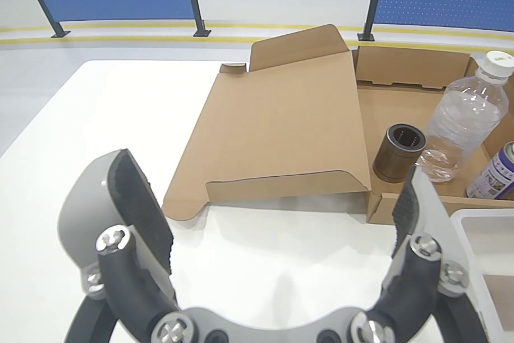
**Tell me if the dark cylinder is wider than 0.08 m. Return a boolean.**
False

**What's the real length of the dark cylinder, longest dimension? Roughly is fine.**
Approximately 0.08 m

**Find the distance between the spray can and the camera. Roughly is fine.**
Approximately 0.29 m

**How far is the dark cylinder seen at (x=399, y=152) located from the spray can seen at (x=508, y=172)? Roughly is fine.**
Approximately 0.12 m

